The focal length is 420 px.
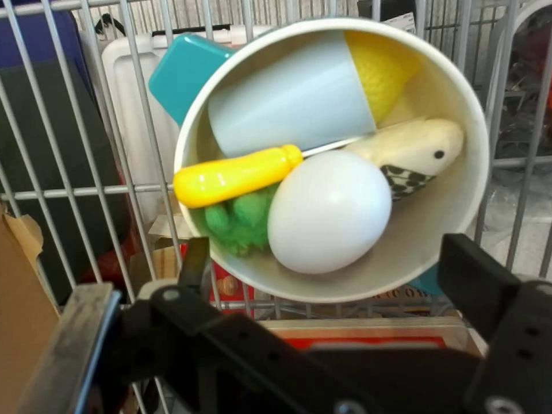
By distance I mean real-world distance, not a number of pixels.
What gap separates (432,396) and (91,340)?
2.86 inches

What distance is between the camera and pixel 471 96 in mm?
154

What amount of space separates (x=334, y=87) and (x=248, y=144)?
1.75 inches

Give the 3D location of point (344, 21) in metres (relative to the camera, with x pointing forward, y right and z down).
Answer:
(0.145, 0.023, -0.063)

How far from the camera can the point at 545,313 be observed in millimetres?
108

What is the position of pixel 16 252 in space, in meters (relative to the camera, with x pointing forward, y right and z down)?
(0.272, -0.174, 0.031)

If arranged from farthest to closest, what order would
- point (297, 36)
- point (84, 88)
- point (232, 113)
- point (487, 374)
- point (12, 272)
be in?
point (84, 88) > point (12, 272) > point (232, 113) > point (297, 36) > point (487, 374)

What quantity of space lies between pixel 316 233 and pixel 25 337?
0.236 m

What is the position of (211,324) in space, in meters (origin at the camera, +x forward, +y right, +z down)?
(0.095, -0.015, 0.027)

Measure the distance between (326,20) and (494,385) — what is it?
12.0 centimetres

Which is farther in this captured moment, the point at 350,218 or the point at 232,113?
the point at 232,113

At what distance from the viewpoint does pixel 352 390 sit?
0.242ft

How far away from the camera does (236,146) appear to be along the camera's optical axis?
187mm

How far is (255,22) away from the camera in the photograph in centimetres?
82.9

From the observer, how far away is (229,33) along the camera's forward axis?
0.589 metres

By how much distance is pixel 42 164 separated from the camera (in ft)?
1.493

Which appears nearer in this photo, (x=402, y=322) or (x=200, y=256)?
(x=200, y=256)

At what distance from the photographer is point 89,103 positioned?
0.590 metres

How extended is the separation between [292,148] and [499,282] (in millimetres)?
89

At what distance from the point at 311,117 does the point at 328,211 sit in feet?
0.138

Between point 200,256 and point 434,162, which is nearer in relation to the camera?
point 200,256

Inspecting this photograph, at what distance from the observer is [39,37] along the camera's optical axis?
0.560 metres

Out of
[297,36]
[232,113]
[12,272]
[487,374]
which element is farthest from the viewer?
[12,272]
